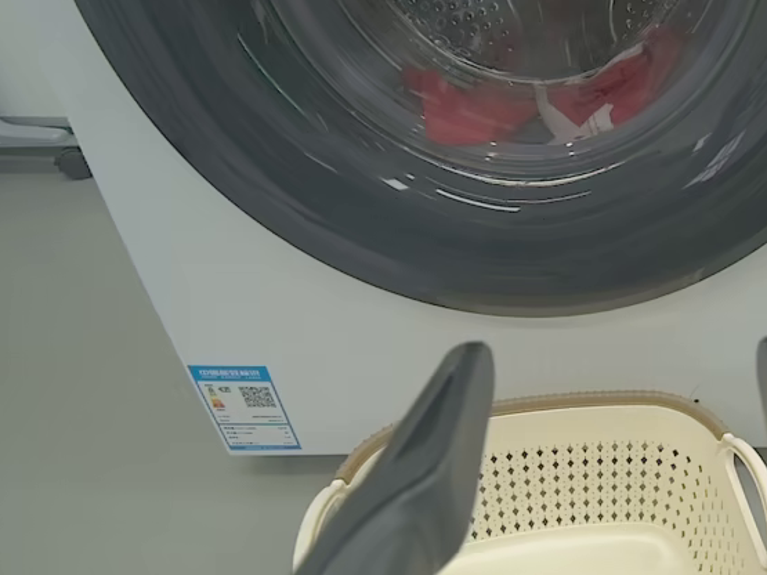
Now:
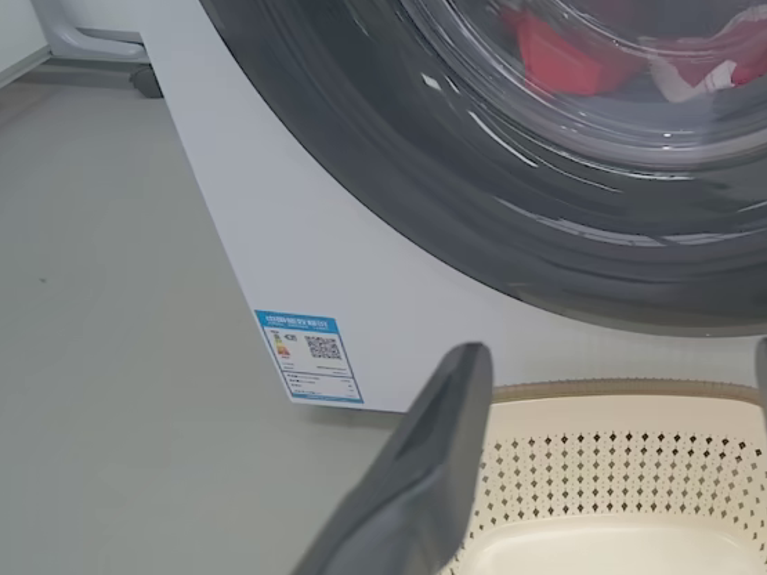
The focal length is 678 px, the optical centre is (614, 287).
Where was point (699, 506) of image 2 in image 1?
[630, 512]
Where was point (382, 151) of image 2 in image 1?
[303, 202]
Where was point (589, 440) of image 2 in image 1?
[532, 455]
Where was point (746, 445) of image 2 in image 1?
[679, 452]
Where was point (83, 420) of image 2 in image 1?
[24, 494]
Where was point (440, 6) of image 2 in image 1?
[348, 70]
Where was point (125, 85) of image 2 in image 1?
[49, 168]
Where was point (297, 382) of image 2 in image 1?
[234, 433]
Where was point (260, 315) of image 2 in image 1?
[193, 370]
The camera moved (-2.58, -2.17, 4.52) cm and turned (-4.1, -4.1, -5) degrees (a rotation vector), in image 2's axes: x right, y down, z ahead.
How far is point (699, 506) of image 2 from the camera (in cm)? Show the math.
In image 1: (630, 512)
Lens distortion: small
Without the rotation = (630, 512) rotated by (4.1, 4.1, 5) degrees = (661, 463)
Disparity in y = 463 − 506 = -43 px
Pixels from centre = 463 − 287 = 176 px
Depth = (focal length × move down − pixels from centre × move ahead) / disparity = (678 × (-2.17) − 176 × 4.52) / (-43) = (-1471.26 − 795.52) / (-43) = -2266.78 / (-43) = 52.7 cm
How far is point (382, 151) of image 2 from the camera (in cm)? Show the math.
In image 1: (303, 202)
Lens distortion: small
Without the rotation = (303, 202) rotated by (4.1, 4.1, 5) degrees = (367, 131)
Disparity in y = 131 − 151 = -20 px
Pixels from centre = 131 − 287 = -156 px
Depth = (focal length × move down − pixels from centre × move ahead) / disparity = (678 × (-2.17) − (-156) × 4.52) / (-20) = (-1471.26 − (-705.12)) / (-20) = -766.14 / (-20) = 38.3 cm
